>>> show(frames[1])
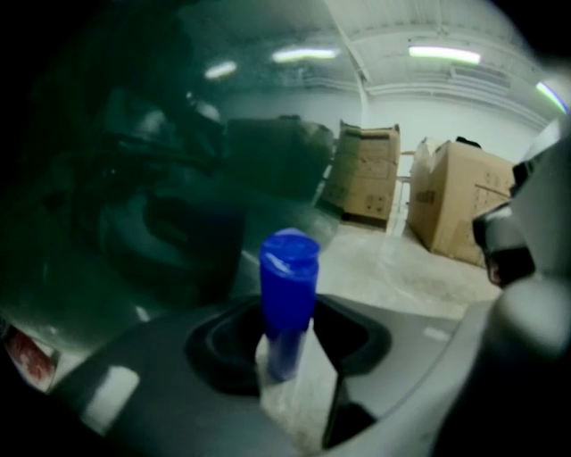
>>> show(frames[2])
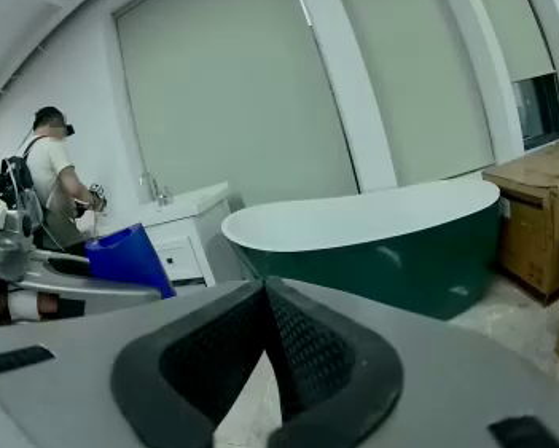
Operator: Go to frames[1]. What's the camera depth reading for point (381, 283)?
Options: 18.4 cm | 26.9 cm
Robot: 26.9 cm
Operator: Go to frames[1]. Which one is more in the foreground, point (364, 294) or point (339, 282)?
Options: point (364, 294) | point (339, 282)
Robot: point (364, 294)
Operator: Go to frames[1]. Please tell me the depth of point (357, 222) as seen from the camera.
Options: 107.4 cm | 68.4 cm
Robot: 68.4 cm
